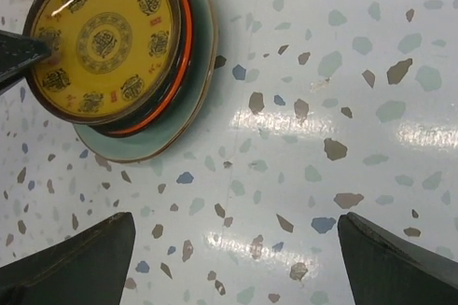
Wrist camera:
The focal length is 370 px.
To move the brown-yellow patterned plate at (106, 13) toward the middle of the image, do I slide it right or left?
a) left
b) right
b

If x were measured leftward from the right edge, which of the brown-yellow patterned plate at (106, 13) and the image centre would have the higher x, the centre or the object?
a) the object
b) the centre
a

